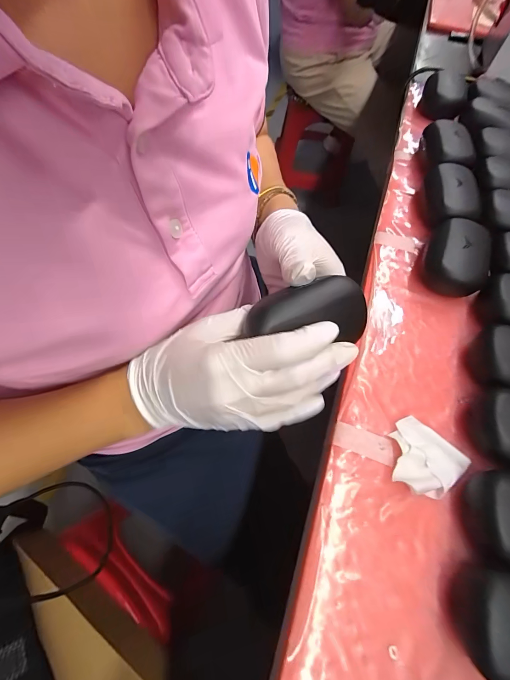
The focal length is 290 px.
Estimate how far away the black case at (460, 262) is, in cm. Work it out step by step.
Edge pixels: (455, 218), (455, 297)
True size ~ 8.1 cm
Size in the image = 297 - 218 = 79 px
Depth = focal length * true size / size in the image = 290 * 8.1 / 79 = 29.7 cm
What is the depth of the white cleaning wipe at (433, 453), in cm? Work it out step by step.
Edge pixels: (389, 435), (458, 481)
True size ~ 6.4 cm
Size in the image = sqrt((458 - 389)**2 + (481 - 435)**2) = 83 px
Depth = focal length * true size / size in the image = 290 * 6.4 / 83 = 22.4 cm
